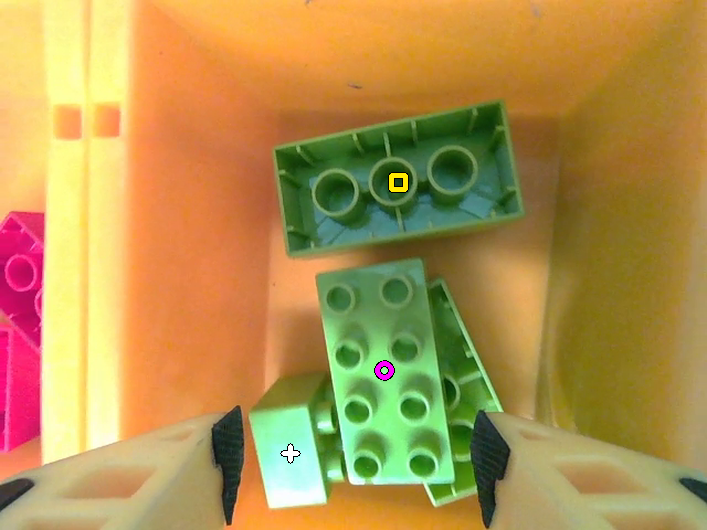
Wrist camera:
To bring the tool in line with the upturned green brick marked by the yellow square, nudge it right.
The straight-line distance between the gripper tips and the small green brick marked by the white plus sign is 2 inches.
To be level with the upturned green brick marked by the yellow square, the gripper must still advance 2 inches.
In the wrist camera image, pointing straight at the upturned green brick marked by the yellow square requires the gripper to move up.
